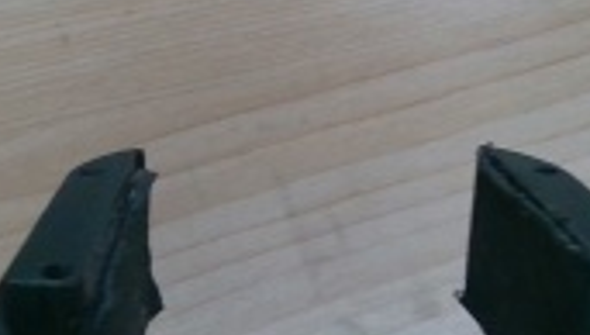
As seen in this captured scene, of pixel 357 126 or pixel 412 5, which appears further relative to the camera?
pixel 412 5

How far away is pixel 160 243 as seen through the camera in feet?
0.550

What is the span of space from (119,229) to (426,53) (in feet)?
0.441

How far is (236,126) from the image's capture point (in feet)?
0.609

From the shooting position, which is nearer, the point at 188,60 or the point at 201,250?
the point at 201,250

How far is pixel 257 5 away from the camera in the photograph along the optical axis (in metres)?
0.207

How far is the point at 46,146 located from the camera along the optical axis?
0.590 ft

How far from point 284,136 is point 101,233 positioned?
10.7 centimetres

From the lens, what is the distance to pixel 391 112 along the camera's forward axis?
190 mm

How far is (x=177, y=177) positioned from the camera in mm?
177

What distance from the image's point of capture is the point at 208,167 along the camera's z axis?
179 millimetres

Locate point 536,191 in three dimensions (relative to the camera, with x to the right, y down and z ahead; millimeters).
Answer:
(28, 3, 91)

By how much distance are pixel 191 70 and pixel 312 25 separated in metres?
0.036

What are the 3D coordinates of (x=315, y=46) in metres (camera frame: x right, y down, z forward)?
(0.005, -0.032, 0.200)

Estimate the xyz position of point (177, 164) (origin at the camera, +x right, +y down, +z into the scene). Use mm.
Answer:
(-29, -1, 179)

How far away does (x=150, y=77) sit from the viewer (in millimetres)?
192

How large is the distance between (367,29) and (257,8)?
1.21 inches

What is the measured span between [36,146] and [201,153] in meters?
0.041

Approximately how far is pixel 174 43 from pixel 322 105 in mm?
44

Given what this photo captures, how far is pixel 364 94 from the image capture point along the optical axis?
193 mm
